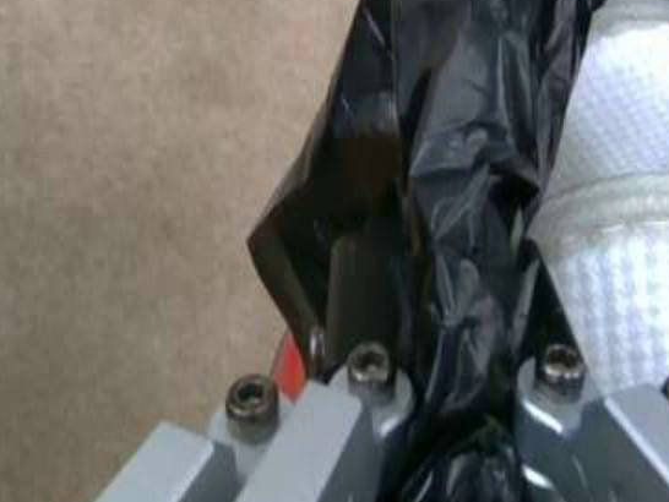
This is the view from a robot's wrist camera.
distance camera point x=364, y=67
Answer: It's 111mm away.
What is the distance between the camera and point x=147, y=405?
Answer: That's 468mm.
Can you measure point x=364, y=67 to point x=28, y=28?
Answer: Best guess: 533mm.
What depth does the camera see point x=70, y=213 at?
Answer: Roughly 502mm.
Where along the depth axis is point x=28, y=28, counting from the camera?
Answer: About 548mm.
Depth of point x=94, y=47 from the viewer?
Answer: It's roughly 560mm from the lens.
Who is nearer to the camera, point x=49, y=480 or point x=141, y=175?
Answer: The nearer one is point x=49, y=480.
